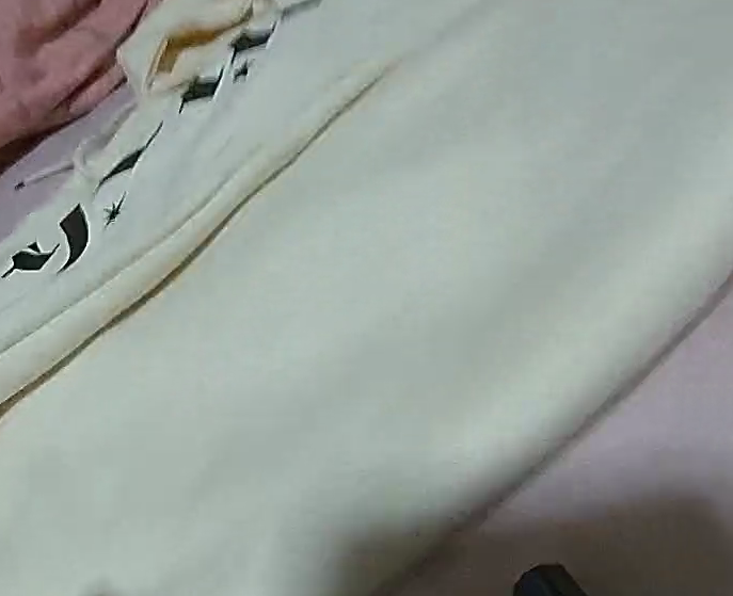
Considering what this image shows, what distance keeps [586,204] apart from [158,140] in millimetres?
244

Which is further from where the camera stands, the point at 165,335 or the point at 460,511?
the point at 165,335

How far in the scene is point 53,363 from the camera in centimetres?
19.5

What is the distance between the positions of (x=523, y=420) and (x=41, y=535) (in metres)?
0.131

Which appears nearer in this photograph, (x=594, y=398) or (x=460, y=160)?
(x=594, y=398)

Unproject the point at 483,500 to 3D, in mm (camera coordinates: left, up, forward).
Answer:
(-24, -39, 123)

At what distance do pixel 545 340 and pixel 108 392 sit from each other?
124 millimetres

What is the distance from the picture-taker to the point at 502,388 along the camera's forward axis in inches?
5.19

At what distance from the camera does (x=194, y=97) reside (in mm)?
330

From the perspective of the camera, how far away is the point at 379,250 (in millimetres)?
169

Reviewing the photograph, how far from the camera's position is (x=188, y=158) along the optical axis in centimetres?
29.8

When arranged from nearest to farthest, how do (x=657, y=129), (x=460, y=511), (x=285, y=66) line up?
(x=460, y=511), (x=657, y=129), (x=285, y=66)

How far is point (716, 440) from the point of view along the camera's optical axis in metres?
0.112

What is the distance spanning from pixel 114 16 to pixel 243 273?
1.711ft

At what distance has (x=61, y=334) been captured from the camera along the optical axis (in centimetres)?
19.4

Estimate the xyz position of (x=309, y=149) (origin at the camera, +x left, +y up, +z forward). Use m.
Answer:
(0.018, 0.050, 0.219)

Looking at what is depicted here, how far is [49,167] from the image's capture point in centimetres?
46.0

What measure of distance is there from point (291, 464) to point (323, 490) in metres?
0.012

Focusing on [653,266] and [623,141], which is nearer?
[653,266]

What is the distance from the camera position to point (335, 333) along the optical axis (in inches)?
6.27

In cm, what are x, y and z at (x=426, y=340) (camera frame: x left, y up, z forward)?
(-1.3, -0.9, 14.7)

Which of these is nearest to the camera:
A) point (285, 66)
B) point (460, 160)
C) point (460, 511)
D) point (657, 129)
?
point (460, 511)

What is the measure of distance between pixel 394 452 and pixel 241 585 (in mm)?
42
